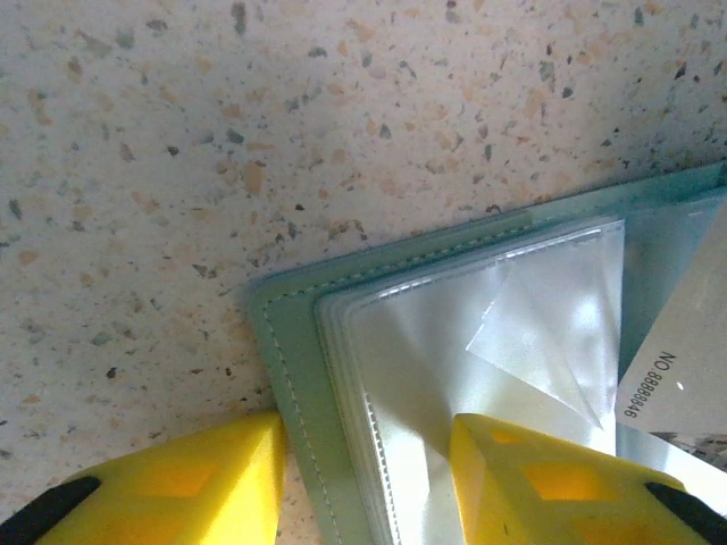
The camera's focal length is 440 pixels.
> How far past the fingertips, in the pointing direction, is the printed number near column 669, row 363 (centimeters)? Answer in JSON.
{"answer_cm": 0.7}
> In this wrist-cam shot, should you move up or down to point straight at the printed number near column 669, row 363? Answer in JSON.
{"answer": "up"}
